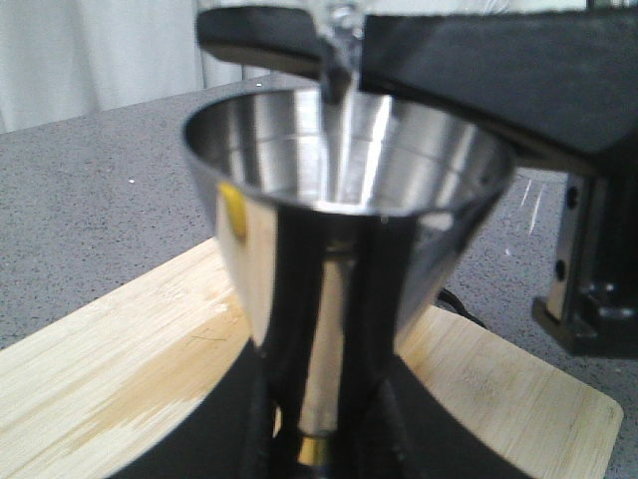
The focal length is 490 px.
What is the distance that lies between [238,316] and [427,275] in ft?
0.837

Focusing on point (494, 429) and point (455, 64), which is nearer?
point (455, 64)

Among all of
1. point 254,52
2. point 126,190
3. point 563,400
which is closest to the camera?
point 254,52

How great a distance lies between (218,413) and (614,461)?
276mm

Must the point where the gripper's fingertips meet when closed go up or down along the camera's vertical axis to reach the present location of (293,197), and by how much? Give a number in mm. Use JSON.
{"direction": "up", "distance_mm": 38}

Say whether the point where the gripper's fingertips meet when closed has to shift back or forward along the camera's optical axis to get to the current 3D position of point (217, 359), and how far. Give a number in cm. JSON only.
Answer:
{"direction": "forward", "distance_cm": 16.4}

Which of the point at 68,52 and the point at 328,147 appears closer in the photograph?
the point at 328,147

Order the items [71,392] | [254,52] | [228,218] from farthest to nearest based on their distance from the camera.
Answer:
[71,392]
[254,52]
[228,218]

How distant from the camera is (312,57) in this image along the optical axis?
0.085 m

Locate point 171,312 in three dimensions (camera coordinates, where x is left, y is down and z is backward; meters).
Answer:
(0.092, 0.058, -0.306)

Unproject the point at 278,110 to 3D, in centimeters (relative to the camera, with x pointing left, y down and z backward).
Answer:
(0.9, -2.4, -10.6)

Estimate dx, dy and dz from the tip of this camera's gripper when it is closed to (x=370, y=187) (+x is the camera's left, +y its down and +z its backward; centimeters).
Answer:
(-1.3, -4.1, -0.2)

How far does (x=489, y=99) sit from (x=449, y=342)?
25.6 centimetres

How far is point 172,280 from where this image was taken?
0.330 m

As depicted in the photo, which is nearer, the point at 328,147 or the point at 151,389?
the point at 328,147

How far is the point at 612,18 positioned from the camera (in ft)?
0.222

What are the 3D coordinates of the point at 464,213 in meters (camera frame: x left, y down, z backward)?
(-0.018, -0.001, -0.062)

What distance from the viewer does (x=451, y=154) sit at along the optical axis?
9.9 cm

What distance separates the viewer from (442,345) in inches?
11.92

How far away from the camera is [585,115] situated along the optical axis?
0.230 feet

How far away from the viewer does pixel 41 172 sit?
0.461 metres

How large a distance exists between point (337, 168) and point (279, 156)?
1.5 centimetres

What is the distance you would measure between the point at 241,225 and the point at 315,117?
0.052m

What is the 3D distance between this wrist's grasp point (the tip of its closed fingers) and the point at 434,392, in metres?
0.181

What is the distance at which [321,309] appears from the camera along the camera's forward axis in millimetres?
67

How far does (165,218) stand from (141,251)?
0.157 feet

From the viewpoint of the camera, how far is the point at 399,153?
0.359 feet
